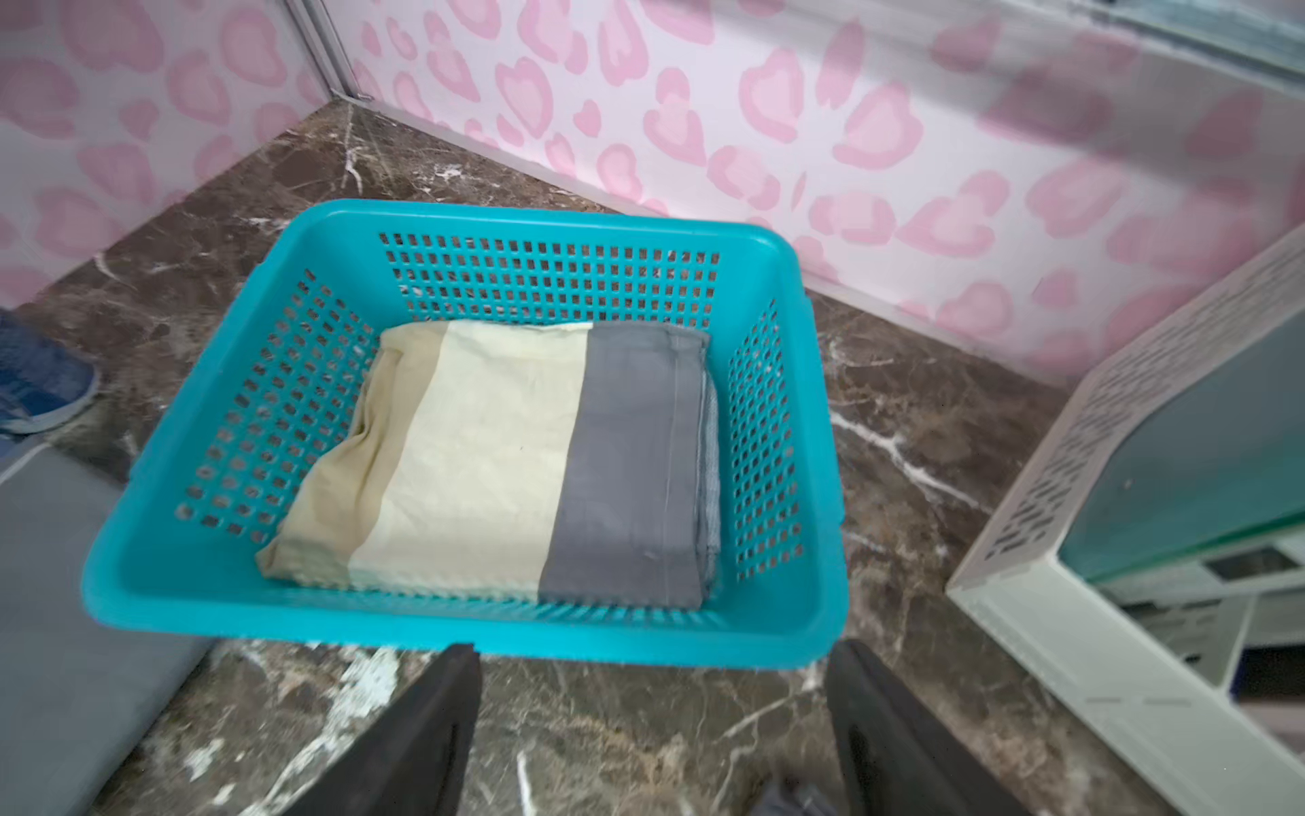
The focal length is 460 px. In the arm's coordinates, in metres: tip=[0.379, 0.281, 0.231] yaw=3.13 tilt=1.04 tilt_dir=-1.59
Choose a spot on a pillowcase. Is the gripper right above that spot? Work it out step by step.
Pillowcase: at (509, 460)
Going straight down, the gripper lands at: (639, 708)
Gap right in the image ≈ -0.097 m
Gap up in the image ≈ 0.141 m
Image right, in the arm's axes = (cos(yaw), sin(yaw)) = (cos(3.13), sin(3.13)) = (-1.000, 0.012)
Image up, in the arm's axes = (-sin(yaw), cos(yaw)) = (-0.012, -1.000)
Move = gap right · image right + gap up · image up = -0.097 · (-1.000, 0.012) + 0.141 · (-0.012, -1.000) = (0.095, -0.142) m
Goal = tip + move = (0.379, 0.281) + (0.095, -0.142) = (0.474, 0.139) m
Length of the move = √(0.095² + (-0.142)²) = 0.171 m
Lined up (within 0.02 m)? 0.171 ≥ 0.02, so no
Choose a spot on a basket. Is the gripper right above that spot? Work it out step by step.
Basket: at (536, 218)
Going straight down, the gripper lands at: (639, 708)
Gap right in the image ≈ -0.080 m
Gap up in the image ≈ 0.275 m
Image right, in the arm's axes = (cos(yaw), sin(yaw)) = (cos(3.13), sin(3.13)) = (-1.000, 0.012)
Image up, in the arm's axes = (-sin(yaw), cos(yaw)) = (-0.012, -1.000)
Move = gap right · image right + gap up · image up = -0.080 · (-1.000, 0.012) + 0.275 · (-0.012, -1.000) = (0.077, -0.276) m
Goal = tip + move = (0.379, 0.281) + (0.077, -0.276) = (0.456, 0.005) m
Length of the move = √(0.077² + (-0.276)²) = 0.287 m
Lined up (within 0.02 m)? 0.287 ≥ 0.02, so no
